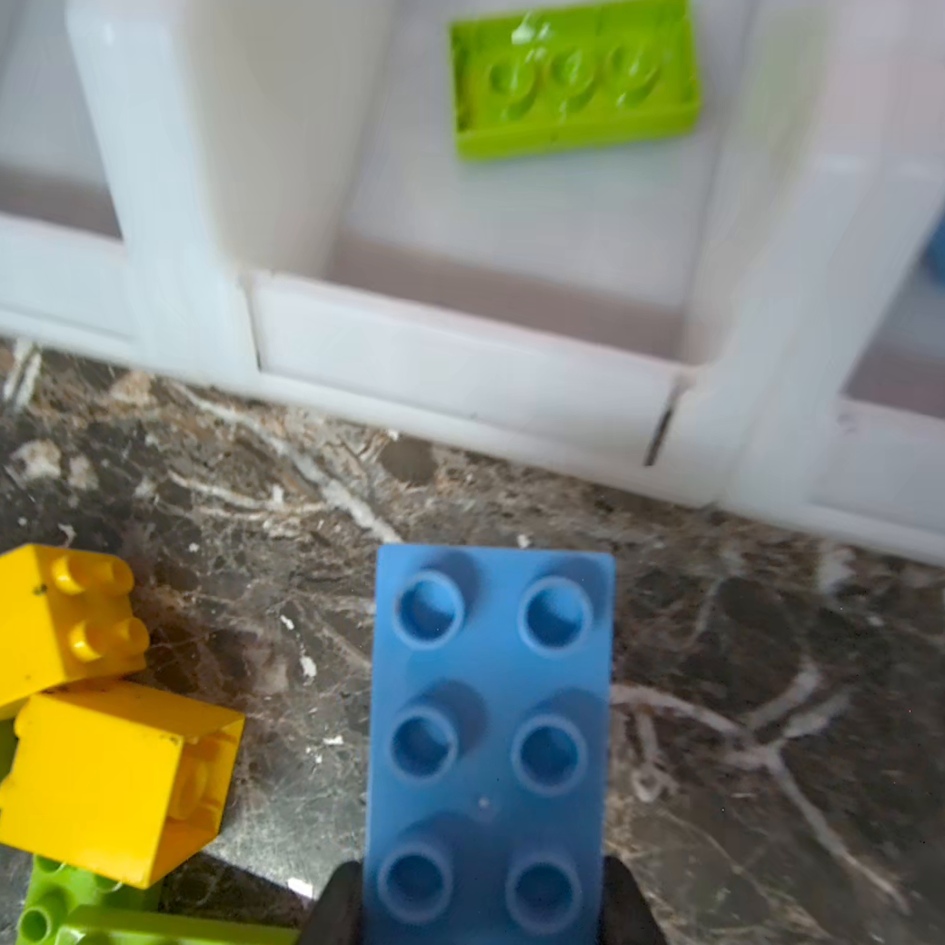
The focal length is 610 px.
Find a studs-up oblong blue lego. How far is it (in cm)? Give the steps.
Position in the image: (492, 623)
Endpoints: (368, 802), (603, 812)
Apparent size = √((603 - 368)² + (812 - 802)²) = 235 px
Real size ≈ 3.1 cm
Depth = focal length × real size / apparent size = 610 × 3.1 / 235 = 8.0 cm
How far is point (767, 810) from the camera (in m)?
0.154
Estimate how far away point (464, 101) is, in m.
0.163
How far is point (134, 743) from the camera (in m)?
0.138
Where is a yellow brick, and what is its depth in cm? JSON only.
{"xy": [20, 627], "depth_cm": 14.3}
